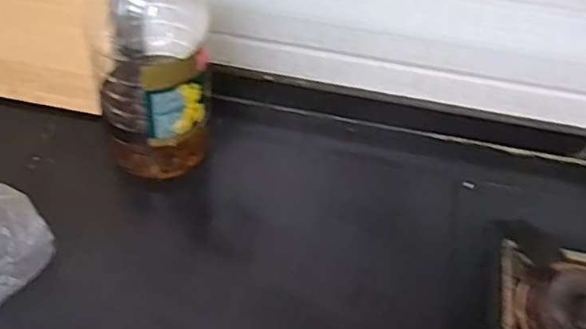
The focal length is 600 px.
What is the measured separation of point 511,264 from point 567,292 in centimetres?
7.5

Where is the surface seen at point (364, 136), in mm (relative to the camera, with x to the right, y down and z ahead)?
(109, -40, 994)

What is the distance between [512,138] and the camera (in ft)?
3.198

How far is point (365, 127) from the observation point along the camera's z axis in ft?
3.307

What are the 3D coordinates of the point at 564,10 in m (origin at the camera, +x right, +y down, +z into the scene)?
(0.332, -0.186, 0.829)

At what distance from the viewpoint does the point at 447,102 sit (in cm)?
94.1

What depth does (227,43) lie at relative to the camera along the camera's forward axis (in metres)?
0.914

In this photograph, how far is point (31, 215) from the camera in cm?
72.1

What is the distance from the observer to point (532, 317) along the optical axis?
78.5 centimetres

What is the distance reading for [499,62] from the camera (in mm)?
887

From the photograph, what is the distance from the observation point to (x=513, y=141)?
97.6 centimetres

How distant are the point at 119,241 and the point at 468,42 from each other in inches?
21.80

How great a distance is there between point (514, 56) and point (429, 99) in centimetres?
12.4

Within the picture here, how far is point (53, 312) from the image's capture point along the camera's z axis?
76.1cm

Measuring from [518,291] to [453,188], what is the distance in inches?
7.08

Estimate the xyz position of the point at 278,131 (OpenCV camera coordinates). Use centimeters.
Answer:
(-2.8, -5.0, 97.9)

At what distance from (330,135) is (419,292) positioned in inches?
11.97
